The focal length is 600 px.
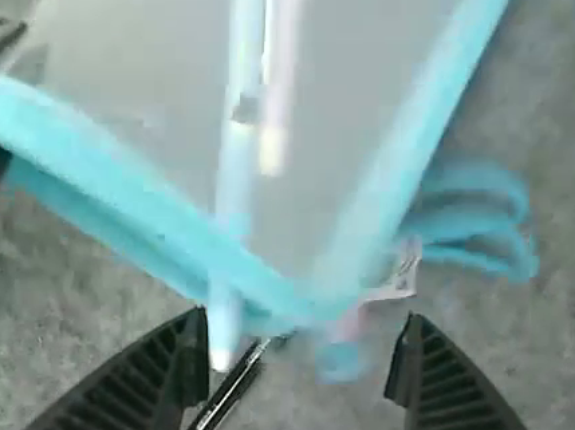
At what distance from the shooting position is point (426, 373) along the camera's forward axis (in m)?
0.111

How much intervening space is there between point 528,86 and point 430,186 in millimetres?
58

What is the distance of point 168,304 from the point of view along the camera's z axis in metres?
0.254

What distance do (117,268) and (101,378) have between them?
152 mm

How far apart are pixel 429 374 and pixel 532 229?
0.180 m

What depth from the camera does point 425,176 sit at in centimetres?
26.1

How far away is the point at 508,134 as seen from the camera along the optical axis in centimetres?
26.3

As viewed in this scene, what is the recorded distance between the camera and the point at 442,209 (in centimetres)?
26.3

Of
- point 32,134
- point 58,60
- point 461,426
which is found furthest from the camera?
point 58,60

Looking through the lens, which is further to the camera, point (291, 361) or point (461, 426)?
point (291, 361)

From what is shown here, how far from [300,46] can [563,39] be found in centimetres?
11.1

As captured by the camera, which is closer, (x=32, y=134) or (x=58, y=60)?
(x=32, y=134)

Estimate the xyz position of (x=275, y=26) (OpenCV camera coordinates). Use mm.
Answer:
(-5, -74, 240)

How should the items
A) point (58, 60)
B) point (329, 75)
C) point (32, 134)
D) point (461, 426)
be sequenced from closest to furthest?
point (461, 426)
point (32, 134)
point (58, 60)
point (329, 75)

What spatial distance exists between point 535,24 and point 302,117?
10.5 cm

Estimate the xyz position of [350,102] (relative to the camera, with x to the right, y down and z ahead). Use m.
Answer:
(0.026, -0.046, 0.250)

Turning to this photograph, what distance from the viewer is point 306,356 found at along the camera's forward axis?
264 mm

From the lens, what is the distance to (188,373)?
0.382 feet

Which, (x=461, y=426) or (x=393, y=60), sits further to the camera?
(x=393, y=60)

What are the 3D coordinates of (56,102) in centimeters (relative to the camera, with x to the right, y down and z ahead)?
(-6.2, -3.0, 16.2)

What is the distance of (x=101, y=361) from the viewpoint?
10.01 inches

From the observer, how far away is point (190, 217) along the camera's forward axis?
0.558ft

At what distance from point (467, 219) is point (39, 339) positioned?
19.0cm
